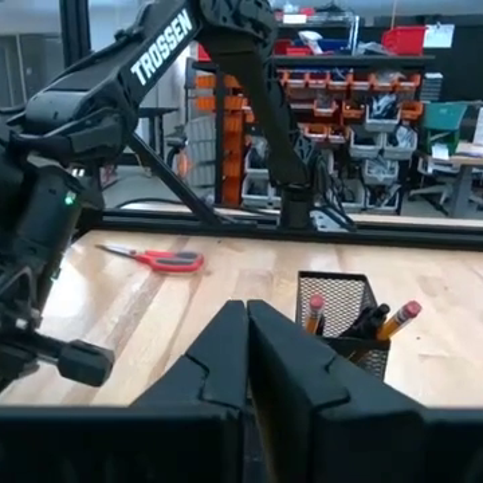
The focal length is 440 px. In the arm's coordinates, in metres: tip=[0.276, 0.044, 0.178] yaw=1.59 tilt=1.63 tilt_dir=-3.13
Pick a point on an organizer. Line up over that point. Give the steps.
Organizer: at (346, 293)
Going straight down, the gripper lands: below the image
Error right in the image ≈ 0.104 m
Error up in the image ≈ 0.213 m
Image right, in the arm's axes = (cos(yaw), sin(yaw)) = (cos(1.59), sin(1.59)) = (-0.019, 1.000)
Image up, in the arm's axes = (-sin(yaw), cos(yaw)) = (-1.000, -0.019)
Move = error right × image right + error up × image up = 0.104 × (-0.019, 1.000) + 0.213 × (-1.000, -0.019) = (-0.215, 0.100) m
Target = tip + move = (0.276, 0.044) + (-0.215, 0.100) = (0.061, 0.144) m
Distance to move = √((-0.215)² + 0.100²) = 0.237 m
Lined up to begin with (within 0.02 m)? 0.237 ≥ 0.02, so no
